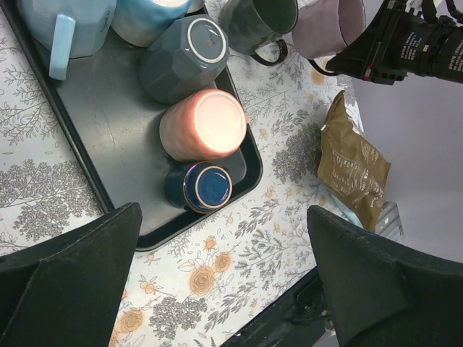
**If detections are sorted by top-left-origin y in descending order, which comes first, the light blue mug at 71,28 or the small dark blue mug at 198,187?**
the small dark blue mug

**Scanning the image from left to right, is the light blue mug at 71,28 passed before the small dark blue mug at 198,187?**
yes

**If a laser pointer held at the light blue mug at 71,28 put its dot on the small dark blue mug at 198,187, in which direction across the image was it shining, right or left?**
right

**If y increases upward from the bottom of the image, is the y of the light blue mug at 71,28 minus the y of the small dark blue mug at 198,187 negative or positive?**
positive

